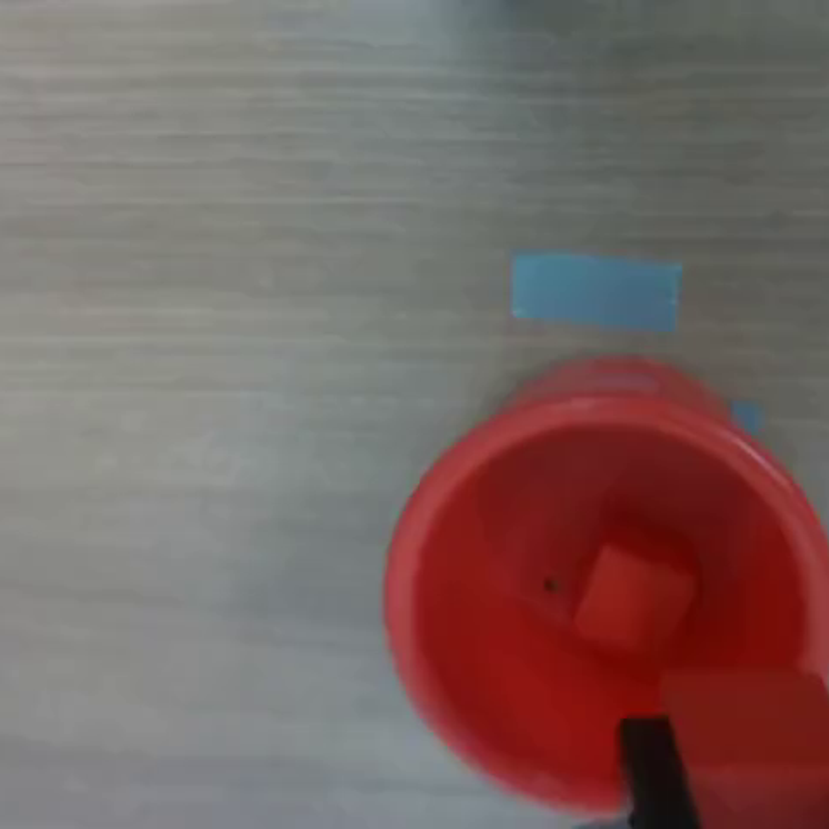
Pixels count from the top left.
1. Longest visible extent of the pale blue tape strip at <603, 292>?
Roughly 0.044 meters at its longest.
2. Looking at the pale blue tape strip at <603, 292>, how wide is it?
That'd be about 0.017 meters.
